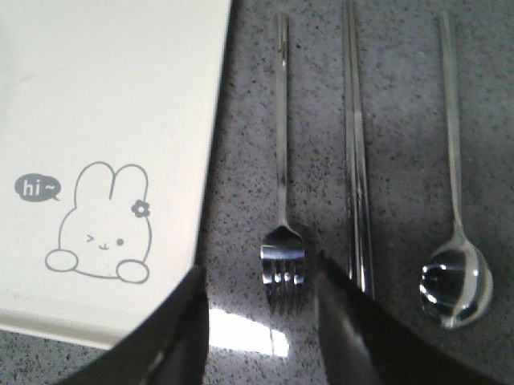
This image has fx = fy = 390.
If the aim is to nudge the spoon at (x=455, y=288) so it ends up further from the fork at (x=283, y=250), should the gripper contact the spoon at (x=455, y=288) on its right or left side from the camera's perspective?
1. right 2. left
2. left

If this photo were flipped horizontally, left to right, would the fork at (x=283, y=250) be on the left or right side of the spoon at (x=455, y=288)?
1. right 2. left
1. right

